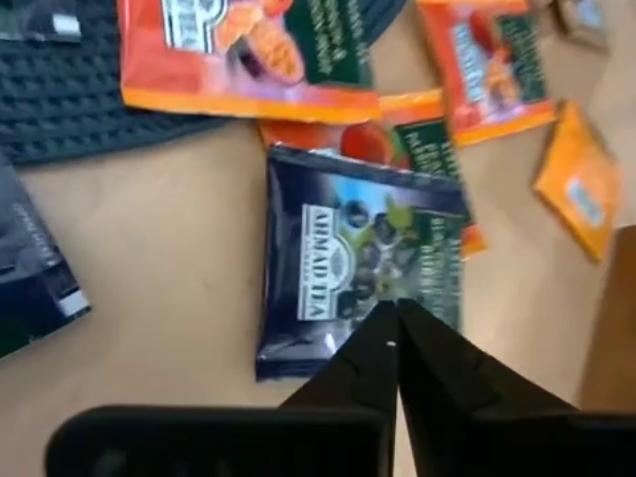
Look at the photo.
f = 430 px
Question: How far is the blue sachet at (358, 259) away from the point at (81, 243), in centimeters?
Answer: 7.2

Question: dist the orange sachet at (424, 147) to the point at (600, 351), in centimeters?
Answer: 14.0

Question: Find the depth of the blue sachet at (358, 259). [centimeters]
Answer: 12.8

Question: What's the straight distance from the point at (48, 335) over to the point at (216, 88), in centimeters?
Answer: 7.4

